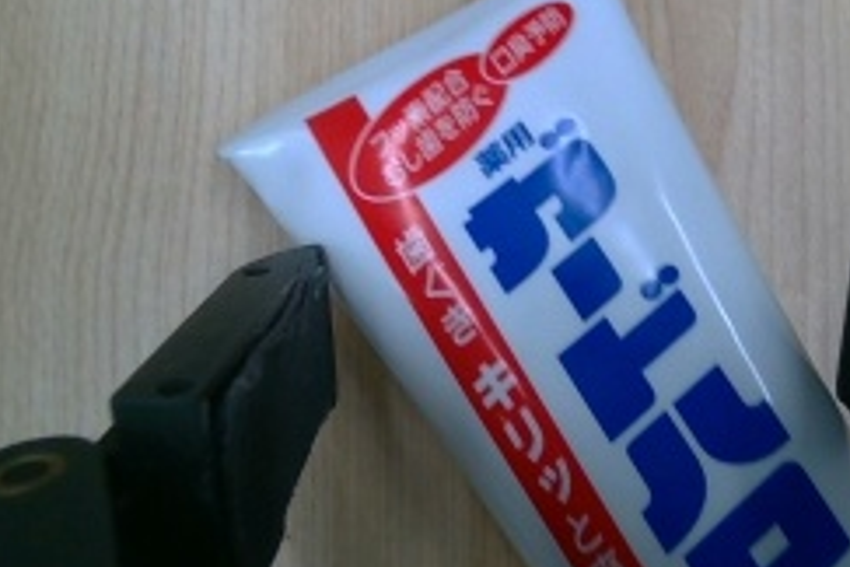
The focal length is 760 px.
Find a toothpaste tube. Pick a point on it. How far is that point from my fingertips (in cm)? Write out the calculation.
Where the fingertips would meet: at (587, 278), depth ≈ 11.2 cm
Toothpaste tube: at (610, 341), depth ≈ 8.7 cm
Forward = object depth − fingertip depth = 8.7 − 11.2 = -2.5 cm
Right of the fingertips ≈ 0.1 cm
Down from the fingertips ≈ 0.6 cm
Straight-line distance = √(forward² + right² + down²) = √((-2.5)² + 0.1² + 0.6²) = 2.6 cm
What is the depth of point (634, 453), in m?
0.101
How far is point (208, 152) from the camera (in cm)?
11.2
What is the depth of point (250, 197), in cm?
11.2
